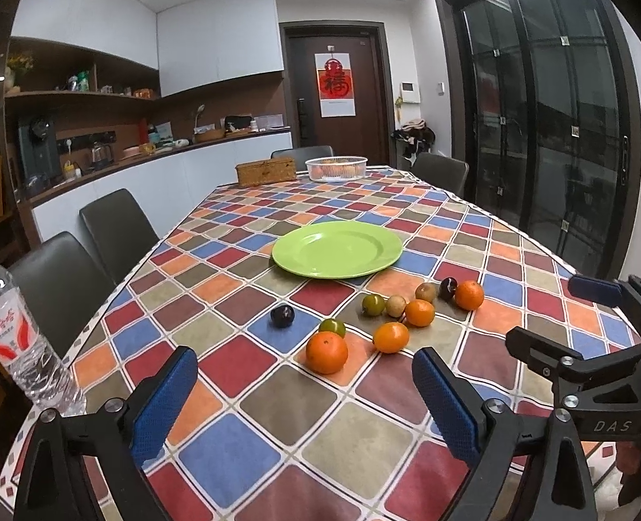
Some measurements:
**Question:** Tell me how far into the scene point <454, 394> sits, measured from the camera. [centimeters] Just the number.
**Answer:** 7.4

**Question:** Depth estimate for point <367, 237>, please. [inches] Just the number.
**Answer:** 19.7

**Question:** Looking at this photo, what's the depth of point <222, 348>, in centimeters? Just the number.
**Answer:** 28.1

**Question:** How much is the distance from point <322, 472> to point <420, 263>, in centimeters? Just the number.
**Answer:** 34.2

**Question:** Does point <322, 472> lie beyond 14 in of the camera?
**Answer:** no

